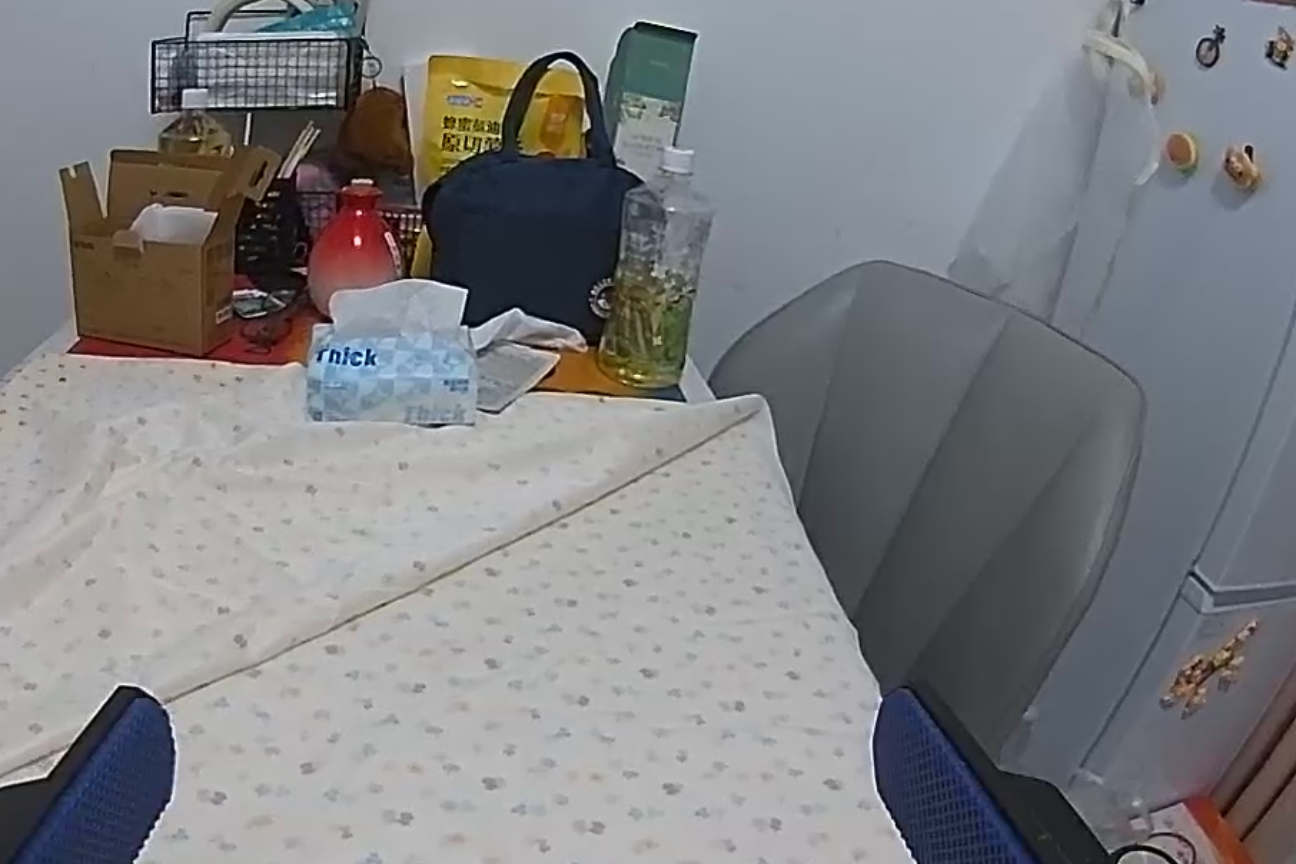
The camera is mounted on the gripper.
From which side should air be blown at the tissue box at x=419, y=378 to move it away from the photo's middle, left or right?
right
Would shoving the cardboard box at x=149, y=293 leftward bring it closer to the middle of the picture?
no
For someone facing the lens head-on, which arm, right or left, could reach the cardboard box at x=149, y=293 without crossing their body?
right
